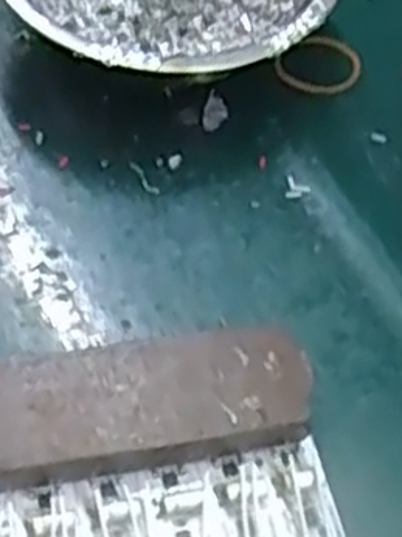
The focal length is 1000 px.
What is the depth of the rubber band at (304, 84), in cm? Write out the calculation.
Edges: (274, 65), (361, 65)
Actual size ~ 3.3 cm
Size in the image = 361 - 274 = 87 px
Distance from the camera = focal length * actual size / size in the image = 1000 * 3.3 / 87 = 37.9 cm
